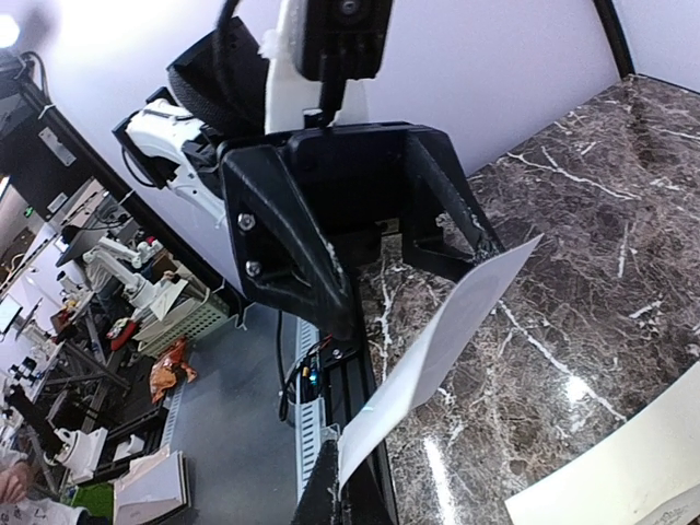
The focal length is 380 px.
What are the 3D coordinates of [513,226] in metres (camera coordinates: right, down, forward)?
(0.248, -0.052, 0.495)

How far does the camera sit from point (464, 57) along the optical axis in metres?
0.57

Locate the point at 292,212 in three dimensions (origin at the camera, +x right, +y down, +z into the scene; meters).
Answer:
(-0.015, -0.017, 0.122)

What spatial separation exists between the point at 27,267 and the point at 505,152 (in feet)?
13.34

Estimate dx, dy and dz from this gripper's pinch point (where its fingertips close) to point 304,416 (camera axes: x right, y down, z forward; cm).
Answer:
(-4.9, 15.9, 39.4)

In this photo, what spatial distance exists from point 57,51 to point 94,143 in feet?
0.68

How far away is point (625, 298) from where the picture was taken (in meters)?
0.32

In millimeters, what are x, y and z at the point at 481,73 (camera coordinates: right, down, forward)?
(260, -347, 592)

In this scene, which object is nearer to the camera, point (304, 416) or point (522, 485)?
point (522, 485)

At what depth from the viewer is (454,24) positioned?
1.778 ft

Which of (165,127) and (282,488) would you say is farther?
(282,488)

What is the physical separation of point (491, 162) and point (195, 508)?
77.8 cm

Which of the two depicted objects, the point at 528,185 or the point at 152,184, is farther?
the point at 528,185

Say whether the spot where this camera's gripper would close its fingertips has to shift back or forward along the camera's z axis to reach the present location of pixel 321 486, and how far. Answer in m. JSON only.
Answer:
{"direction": "back", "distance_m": 0.024}

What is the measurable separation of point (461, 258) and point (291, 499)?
0.40 metres

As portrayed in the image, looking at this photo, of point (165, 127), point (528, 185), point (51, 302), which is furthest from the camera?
point (51, 302)

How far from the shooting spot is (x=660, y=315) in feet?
0.90

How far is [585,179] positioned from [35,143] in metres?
1.07

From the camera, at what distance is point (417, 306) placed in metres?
0.51

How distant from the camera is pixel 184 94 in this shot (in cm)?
19.9

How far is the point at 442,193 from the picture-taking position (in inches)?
5.64

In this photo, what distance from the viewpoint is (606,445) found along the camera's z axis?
23.8 cm

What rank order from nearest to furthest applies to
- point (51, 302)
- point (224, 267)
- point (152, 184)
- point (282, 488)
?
point (282, 488)
point (152, 184)
point (224, 267)
point (51, 302)

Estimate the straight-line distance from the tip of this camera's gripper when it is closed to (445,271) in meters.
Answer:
0.09

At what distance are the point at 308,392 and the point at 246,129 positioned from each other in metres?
0.40

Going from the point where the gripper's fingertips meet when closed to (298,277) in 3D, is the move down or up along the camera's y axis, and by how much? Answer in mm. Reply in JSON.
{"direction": "up", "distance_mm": 46}

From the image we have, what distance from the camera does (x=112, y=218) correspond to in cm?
86.3
